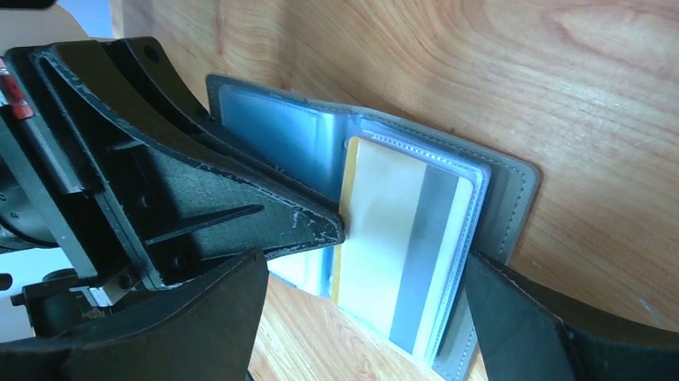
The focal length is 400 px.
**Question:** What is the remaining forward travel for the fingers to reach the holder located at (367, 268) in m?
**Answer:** About 0.01 meters along the axis.

